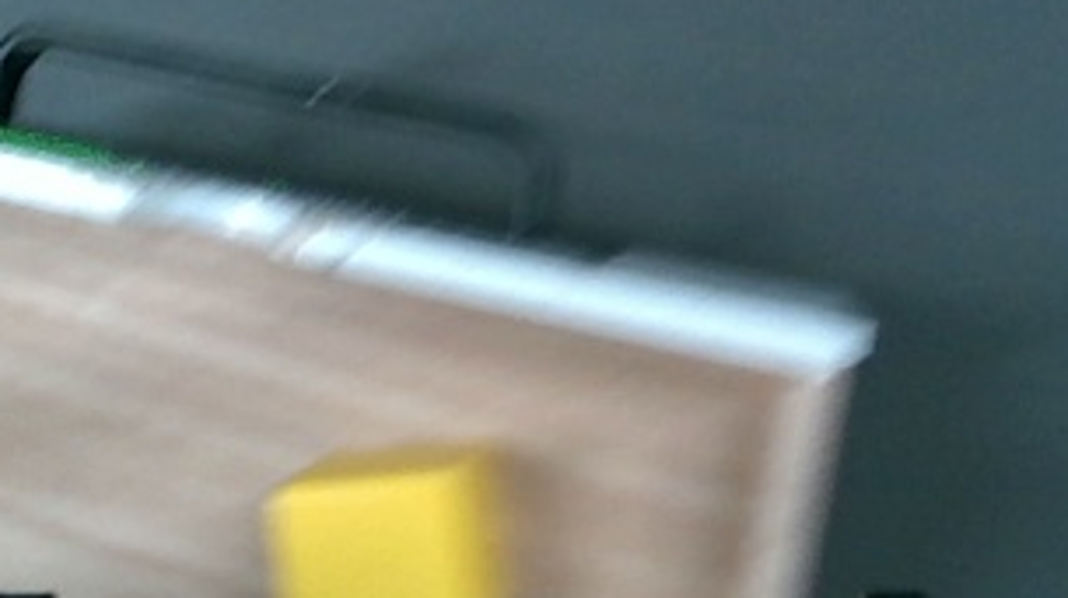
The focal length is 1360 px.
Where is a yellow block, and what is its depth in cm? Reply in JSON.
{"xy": [379, 533], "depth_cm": 34.7}
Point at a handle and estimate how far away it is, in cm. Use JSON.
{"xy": [309, 96], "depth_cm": 50.1}
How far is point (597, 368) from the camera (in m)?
0.390
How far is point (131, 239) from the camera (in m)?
0.404
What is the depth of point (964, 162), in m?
0.473
